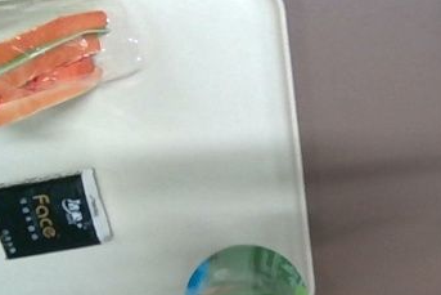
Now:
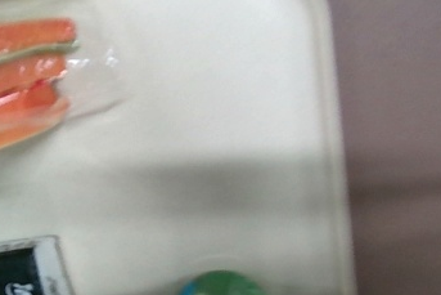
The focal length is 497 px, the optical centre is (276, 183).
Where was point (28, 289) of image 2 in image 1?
[78, 203]
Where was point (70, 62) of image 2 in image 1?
[104, 42]
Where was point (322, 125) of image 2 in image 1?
[282, 87]
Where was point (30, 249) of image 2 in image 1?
[78, 175]
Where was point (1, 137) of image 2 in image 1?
[62, 94]
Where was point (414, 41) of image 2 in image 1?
[346, 27]
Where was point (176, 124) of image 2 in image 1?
[180, 86]
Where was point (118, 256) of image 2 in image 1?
[139, 183]
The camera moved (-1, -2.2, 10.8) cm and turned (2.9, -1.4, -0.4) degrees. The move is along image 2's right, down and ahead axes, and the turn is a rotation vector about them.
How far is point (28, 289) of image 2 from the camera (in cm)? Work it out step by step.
In image 1: (78, 203)
Lens distortion: small
Without the rotation = (78, 203) rotated by (-2.9, 1.4, 0.4) degrees = (91, 227)
Disparity in x = 91 - 28 = 63 px
Pixels from centre = 91 - 276 = -185 px
Depth = (focal length * move right - pixels from centre * move ahead) / disparity = (497 * (-1) - (-185) * 10.8) / 63 = (-497 - (-1998)) / 63 = 1501 / 63 = 23.8 cm
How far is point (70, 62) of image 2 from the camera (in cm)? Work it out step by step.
In image 1: (104, 42)
Lens distortion: small
Without the rotation = (104, 42) rotated by (-2.9, 1.4, 0.4) degrees = (120, 69)
Disparity in x = 120 - 70 = 50 px
Pixels from centre = 120 - 276 = -156 px
Depth = (focal length * move right - pixels from centre * move ahead) / disparity = (497 * (-1) - (-156) * 10.8) / 50 = (-497 - (-1684.8)) / 50 = 1187.8 / 50 = 23.8 cm
